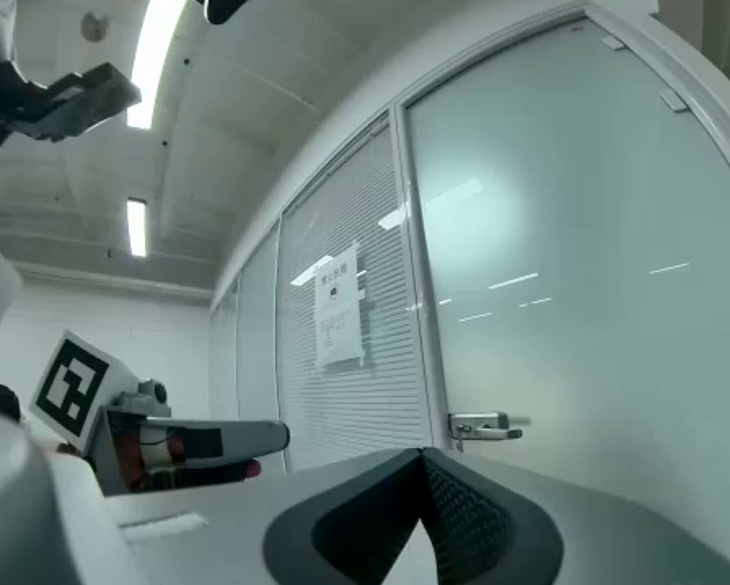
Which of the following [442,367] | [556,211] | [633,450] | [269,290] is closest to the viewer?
[633,450]

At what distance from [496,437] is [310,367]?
866 millimetres

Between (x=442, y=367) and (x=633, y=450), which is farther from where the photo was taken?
(x=442, y=367)

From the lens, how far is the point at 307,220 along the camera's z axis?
4.639ft

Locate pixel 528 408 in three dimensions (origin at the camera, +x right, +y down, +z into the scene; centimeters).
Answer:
(36.2, 25.7, 43.2)

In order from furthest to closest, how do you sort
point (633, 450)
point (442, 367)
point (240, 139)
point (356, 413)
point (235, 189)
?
point (235, 189)
point (240, 139)
point (356, 413)
point (442, 367)
point (633, 450)

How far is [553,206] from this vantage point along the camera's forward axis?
471 mm

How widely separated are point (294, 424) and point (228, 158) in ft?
9.879

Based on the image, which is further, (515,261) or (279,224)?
(279,224)

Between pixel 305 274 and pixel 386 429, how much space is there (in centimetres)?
87.0

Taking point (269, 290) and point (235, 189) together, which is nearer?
point (269, 290)

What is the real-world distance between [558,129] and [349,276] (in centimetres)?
83.3

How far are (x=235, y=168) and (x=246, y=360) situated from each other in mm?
2325

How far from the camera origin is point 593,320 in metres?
0.365

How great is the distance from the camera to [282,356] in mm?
1400

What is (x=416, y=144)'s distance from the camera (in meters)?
0.881

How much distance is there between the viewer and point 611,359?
0.319 m

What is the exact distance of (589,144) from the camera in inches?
16.18

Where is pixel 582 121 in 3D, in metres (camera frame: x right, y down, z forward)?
(0.519, -0.476, 0.424)

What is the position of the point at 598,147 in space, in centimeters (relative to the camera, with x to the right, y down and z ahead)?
(52.6, -38.2, 39.1)

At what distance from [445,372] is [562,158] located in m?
0.649

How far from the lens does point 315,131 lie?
5.534 ft

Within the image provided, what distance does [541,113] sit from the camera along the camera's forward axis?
1.693ft
